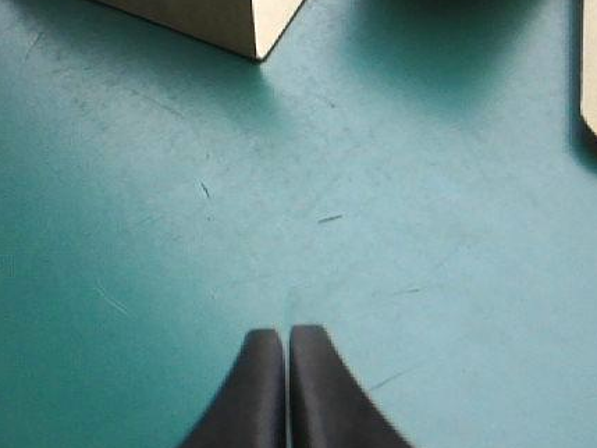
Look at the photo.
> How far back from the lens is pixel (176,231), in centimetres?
26.6 centimetres
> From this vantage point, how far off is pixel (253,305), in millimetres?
249 millimetres
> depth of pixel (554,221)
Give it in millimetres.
249 millimetres
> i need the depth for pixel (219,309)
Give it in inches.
9.8 inches
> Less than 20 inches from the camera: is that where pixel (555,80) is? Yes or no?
Yes
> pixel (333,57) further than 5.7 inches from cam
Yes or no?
Yes
